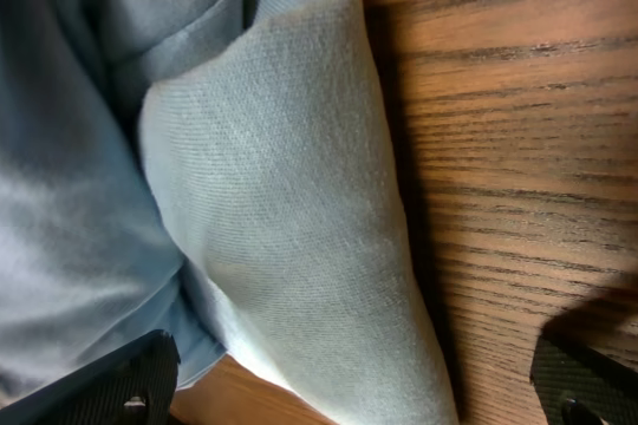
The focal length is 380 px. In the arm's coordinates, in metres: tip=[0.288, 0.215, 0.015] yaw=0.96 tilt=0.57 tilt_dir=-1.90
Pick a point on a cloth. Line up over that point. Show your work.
Cloth: at (223, 87)
Spot straight below the gripper: (365, 337)
Error right in the picture ≈ -0.034 m
Error up in the picture ≈ 0.058 m
Picture right, in the arm's axes = (cos(yaw), sin(yaw)) = (cos(0.96), sin(0.96)) = (0.574, 0.819)
Picture up, in the arm's axes = (-sin(yaw), cos(yaw)) = (-0.819, 0.574)
Move = error right * picture right + error up * picture up = -0.034 * (0.574, 0.819) + 0.058 * (-0.819, 0.574) = (-0.067, 0.005) m
Target = tip + move = (0.288, 0.215) + (-0.067, 0.005) = (0.221, 0.220) m
Length of the move = sqrt((-0.067)^2 + 0.005^2) = 0.067 m
Already lined up (within 0.02 m)? 0.067 >= 0.02, so no
